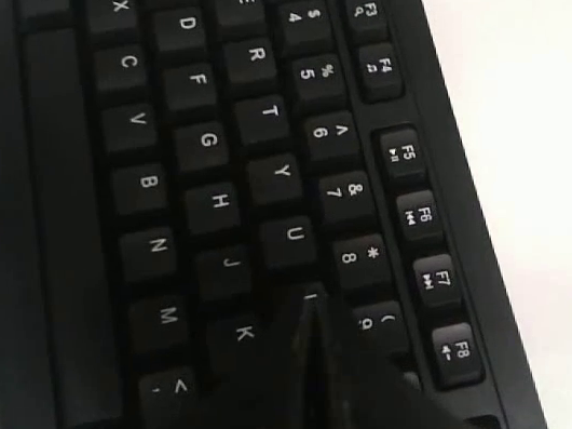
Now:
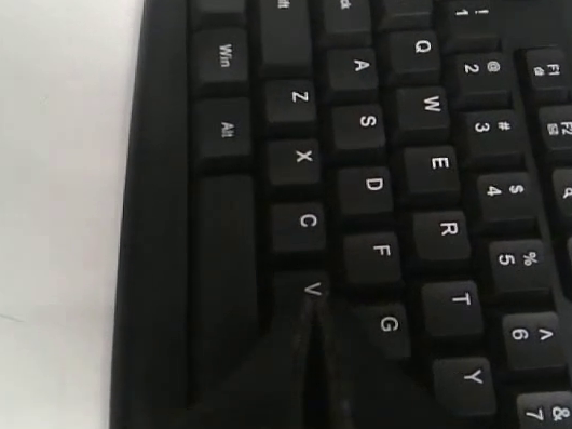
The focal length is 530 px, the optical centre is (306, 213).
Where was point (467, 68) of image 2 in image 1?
out of view
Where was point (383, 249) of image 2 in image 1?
[199, 77]
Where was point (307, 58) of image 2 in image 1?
out of view
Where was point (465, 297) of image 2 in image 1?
[273, 108]
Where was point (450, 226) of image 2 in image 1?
[257, 51]
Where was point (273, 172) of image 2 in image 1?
[92, 21]
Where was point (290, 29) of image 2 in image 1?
out of view
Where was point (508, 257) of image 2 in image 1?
[308, 70]
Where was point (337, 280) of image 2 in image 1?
[160, 109]
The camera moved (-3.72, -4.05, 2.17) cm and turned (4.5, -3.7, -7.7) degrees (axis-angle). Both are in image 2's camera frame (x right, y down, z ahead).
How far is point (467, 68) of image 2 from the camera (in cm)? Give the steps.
Same point in image 1: out of view, so can't triangulate
Estimated depth ≈ 15.7 cm
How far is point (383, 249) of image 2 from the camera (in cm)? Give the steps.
Same point in image 1: (199, 77)
Lens distortion: small
With the camera's turn undone = (199, 77) rotated by (-4.5, 3.7, 7.7) degrees = (252, 111)
Disparity in y = 111 - 249 = -138 px
Pixels from centre = 111 - 213 = -102 px
Depth = (focal length * move down - pixels from centre * move ahead) / disparity = (530 * (-4.05) - (-102) * 2.17) / (-138) = (-2146.5 - (-221.34)) / (-138) = -1925.16 / (-138) = 14.0 cm
